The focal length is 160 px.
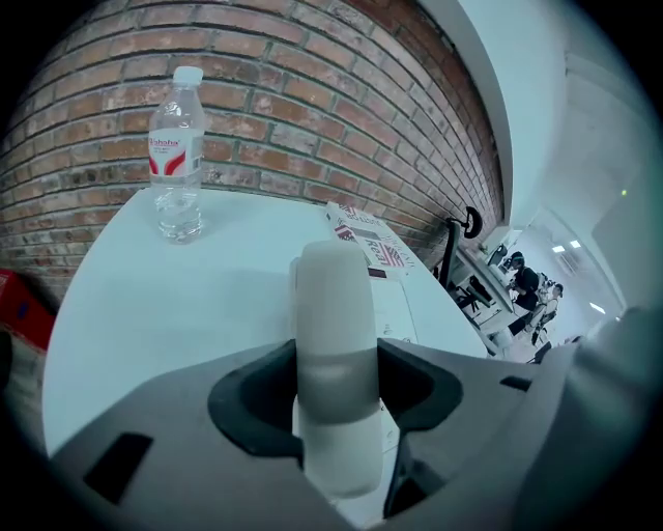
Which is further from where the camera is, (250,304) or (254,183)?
(254,183)

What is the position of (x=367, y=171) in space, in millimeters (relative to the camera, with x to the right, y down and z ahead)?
(110, -300, 451)

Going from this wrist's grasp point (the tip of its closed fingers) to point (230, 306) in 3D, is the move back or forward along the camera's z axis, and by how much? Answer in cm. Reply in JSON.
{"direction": "forward", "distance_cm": 5.7}

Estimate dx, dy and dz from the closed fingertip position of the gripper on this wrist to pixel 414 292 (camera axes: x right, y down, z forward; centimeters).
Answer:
(19.2, 1.4, 24.3)

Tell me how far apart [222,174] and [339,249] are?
39.2cm

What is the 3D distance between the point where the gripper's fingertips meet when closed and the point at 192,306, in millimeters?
176

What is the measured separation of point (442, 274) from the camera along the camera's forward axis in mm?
750

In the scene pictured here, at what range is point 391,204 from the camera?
1.980ft

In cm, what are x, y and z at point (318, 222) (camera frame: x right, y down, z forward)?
(-3.7, -11.1, 39.5)

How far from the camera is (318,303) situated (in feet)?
0.276

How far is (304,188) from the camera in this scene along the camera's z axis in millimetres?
418

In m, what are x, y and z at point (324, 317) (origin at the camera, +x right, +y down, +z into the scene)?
(-0.004, 0.028, 0.080)

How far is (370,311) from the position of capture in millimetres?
87

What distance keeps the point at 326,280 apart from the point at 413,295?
0.324 metres

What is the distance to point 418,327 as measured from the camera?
0.896 ft

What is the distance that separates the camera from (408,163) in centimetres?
47.6

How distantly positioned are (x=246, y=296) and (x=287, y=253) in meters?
0.110

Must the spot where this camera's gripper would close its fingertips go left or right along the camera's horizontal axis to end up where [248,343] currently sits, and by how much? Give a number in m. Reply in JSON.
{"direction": "left", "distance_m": 0.100}

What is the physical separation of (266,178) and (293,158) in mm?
87

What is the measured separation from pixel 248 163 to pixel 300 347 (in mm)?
415

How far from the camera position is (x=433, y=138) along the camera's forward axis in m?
0.420

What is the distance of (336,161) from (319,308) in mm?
442

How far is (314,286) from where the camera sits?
0.296ft

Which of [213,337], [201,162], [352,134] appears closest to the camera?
[213,337]

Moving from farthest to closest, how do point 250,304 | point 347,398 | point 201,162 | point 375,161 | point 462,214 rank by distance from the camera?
1. point 462,214
2. point 375,161
3. point 201,162
4. point 250,304
5. point 347,398

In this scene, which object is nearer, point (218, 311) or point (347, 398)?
point (347, 398)
